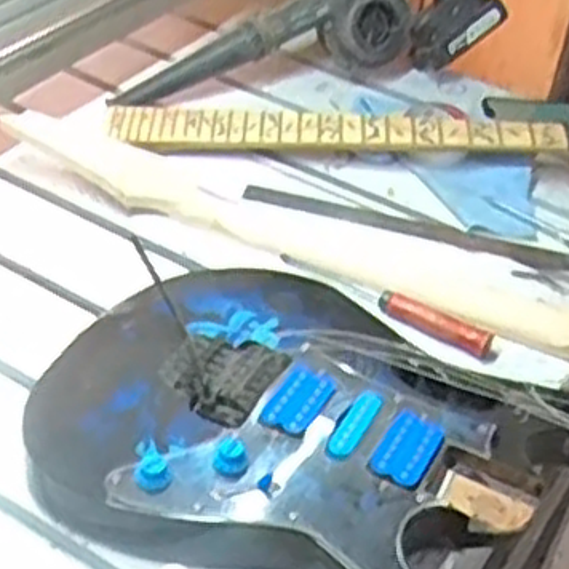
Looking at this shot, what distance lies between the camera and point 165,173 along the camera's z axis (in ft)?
3.392

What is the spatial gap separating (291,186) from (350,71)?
9.11 inches

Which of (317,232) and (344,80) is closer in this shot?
(317,232)

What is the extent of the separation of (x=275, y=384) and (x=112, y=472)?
14.5cm

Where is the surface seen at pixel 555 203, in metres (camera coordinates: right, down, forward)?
(0.281, -0.083, 1.079)

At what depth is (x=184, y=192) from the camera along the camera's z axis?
1011 millimetres

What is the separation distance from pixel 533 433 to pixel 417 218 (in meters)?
0.342

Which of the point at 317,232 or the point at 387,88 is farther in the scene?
the point at 387,88

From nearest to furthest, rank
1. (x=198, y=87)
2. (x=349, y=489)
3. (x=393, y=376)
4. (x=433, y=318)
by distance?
(x=349, y=489)
(x=393, y=376)
(x=433, y=318)
(x=198, y=87)

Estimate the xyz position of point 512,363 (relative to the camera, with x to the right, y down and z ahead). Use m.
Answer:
(0.200, 0.070, 0.906)

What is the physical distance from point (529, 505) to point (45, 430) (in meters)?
0.351

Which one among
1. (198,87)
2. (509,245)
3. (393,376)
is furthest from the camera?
(198,87)

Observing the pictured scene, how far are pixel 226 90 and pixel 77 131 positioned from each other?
0.215m

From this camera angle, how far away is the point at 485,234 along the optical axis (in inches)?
40.92

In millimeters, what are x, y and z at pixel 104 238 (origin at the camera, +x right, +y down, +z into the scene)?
(-171, -43, 981)

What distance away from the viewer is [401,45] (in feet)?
4.082

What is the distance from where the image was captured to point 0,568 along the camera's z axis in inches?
27.97

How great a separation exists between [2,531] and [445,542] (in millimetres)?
320

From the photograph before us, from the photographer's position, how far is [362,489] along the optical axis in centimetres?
71.8

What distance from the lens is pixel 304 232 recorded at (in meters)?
0.981

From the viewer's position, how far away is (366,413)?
76.5 centimetres

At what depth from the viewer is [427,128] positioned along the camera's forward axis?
1095mm
